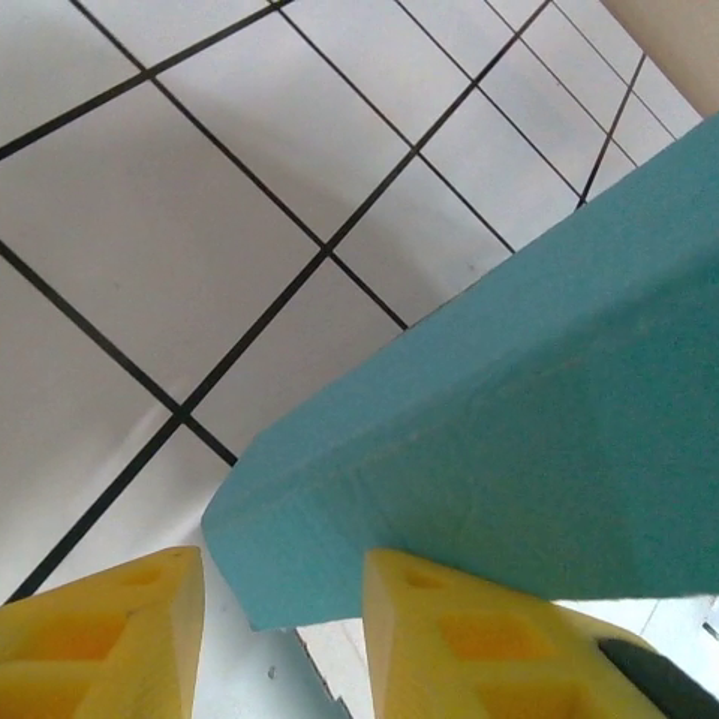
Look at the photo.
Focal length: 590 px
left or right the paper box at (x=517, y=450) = right
